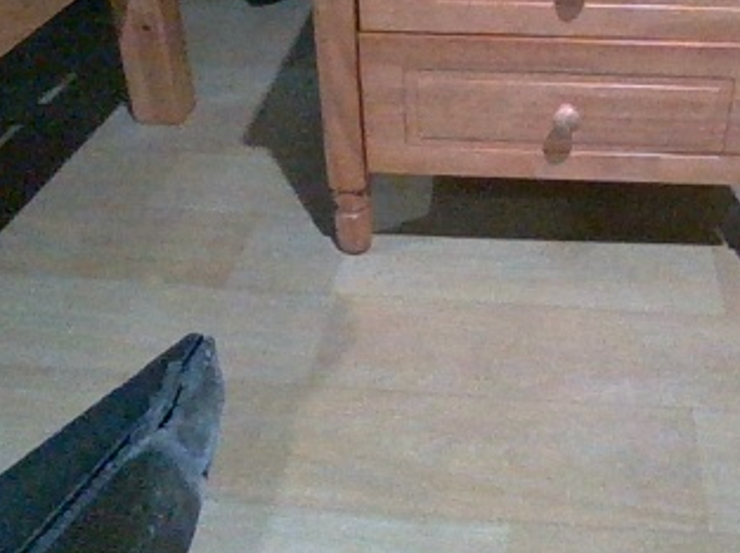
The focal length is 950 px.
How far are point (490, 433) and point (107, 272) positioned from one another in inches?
16.41

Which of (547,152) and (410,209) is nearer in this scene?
(547,152)

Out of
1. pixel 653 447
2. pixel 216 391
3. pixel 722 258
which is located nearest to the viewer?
pixel 216 391

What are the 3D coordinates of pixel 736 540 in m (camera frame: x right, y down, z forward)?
(0.260, 0.188, 0.660)

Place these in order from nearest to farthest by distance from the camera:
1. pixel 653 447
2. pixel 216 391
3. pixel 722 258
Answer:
pixel 216 391, pixel 653 447, pixel 722 258

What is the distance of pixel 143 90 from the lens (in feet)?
3.77

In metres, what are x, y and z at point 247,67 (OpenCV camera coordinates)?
(-0.167, -0.289, 1.315)

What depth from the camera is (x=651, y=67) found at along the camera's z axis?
2.583 ft

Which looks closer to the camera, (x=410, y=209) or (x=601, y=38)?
(x=601, y=38)

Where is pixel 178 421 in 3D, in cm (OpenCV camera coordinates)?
(-1.8, 1.4, 9.5)

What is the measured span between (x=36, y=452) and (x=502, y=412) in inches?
28.14

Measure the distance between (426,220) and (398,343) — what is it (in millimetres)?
202

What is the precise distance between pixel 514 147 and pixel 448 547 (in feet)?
1.17

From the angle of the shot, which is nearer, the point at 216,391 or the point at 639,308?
the point at 216,391

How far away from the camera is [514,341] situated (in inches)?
33.62

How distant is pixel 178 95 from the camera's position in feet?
3.83

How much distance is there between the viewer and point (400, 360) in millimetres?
841

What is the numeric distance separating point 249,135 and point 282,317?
353 millimetres

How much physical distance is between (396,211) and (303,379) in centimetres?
27.5

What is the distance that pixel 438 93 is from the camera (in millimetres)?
831

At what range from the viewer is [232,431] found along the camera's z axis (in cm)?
78.6

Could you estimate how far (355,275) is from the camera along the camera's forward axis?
944mm

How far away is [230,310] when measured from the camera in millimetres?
907
